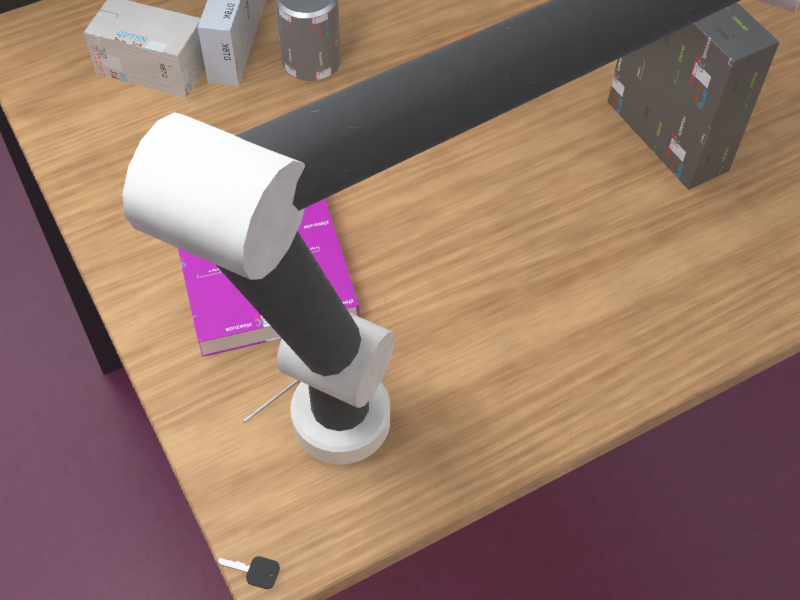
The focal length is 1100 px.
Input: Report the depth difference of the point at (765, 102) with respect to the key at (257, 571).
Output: About 0.34 m.
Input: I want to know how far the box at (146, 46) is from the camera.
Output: About 1.30 m.
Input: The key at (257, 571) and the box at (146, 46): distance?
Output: About 0.64 m.
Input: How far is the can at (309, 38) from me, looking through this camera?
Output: About 1.31 m.
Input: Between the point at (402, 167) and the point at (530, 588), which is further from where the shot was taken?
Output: The point at (530, 588).
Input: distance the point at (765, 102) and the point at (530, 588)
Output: About 0.96 m.
